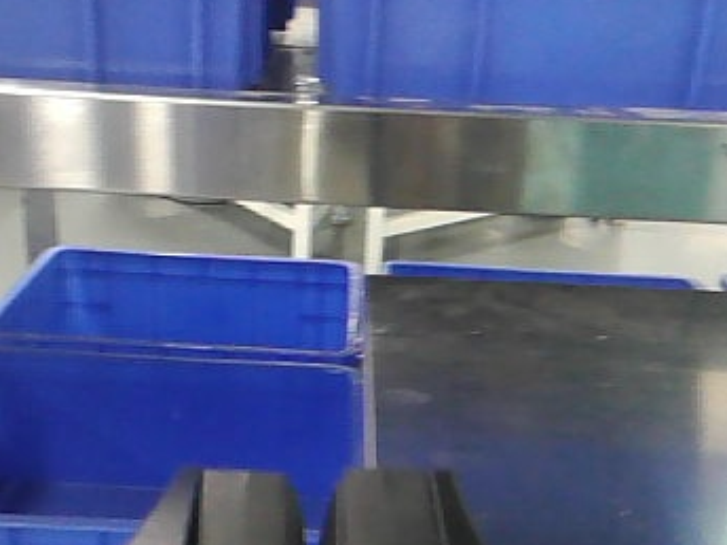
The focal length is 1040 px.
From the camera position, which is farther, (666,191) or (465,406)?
(666,191)

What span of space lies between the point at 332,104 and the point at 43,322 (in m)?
0.65

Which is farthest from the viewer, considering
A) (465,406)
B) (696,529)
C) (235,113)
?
(235,113)

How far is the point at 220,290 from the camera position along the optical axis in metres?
1.19

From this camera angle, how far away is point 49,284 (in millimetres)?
1155

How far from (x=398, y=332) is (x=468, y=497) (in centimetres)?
17.5

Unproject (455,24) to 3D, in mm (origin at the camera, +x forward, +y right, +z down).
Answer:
(658, 56, -153)

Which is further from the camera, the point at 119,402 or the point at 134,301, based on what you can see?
the point at 134,301

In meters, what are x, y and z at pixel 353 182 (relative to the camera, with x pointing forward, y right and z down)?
(0.604, -0.006, -0.052)

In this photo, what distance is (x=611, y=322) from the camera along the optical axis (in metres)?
0.61

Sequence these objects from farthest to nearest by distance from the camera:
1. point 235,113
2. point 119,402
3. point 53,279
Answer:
point 53,279
point 119,402
point 235,113

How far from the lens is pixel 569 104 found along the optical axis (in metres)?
0.68

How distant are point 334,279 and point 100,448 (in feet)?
1.10

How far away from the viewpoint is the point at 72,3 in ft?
2.08

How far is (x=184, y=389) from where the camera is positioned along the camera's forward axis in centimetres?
101.1

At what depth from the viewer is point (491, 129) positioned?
1.976 feet

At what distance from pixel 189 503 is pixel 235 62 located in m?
0.56

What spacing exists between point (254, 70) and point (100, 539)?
1.264 ft

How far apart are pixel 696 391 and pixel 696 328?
9.3 centimetres

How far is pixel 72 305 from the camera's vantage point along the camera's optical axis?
119.1 centimetres

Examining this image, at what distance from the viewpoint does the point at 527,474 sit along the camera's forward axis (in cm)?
43.9

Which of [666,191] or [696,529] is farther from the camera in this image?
[666,191]

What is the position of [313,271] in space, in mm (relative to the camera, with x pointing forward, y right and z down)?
(1199, -57, -1)
